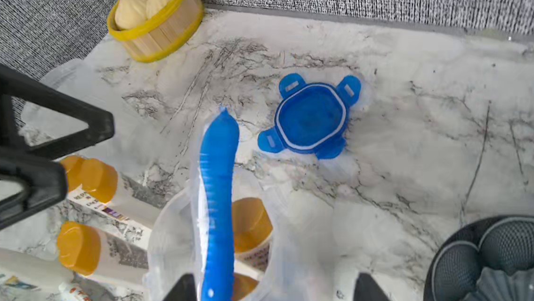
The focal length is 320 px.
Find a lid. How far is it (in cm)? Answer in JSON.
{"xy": [78, 243], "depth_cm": 23.5}
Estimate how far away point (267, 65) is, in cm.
45.0
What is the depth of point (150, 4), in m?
0.54
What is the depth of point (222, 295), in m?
0.16
